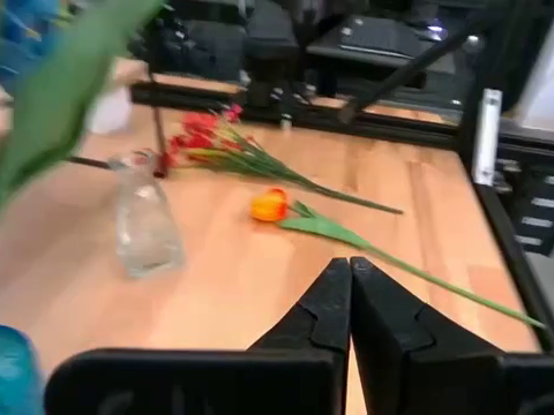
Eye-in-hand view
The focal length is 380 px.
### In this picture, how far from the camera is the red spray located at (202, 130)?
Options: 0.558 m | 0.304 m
0.558 m

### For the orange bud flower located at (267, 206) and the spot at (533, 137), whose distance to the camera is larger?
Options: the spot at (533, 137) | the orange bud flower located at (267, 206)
the spot at (533, 137)

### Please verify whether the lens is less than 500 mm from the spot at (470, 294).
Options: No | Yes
Yes

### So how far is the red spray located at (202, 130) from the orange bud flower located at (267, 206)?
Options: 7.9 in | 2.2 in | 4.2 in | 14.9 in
7.9 in

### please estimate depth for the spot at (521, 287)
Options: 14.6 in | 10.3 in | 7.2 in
14.6 in

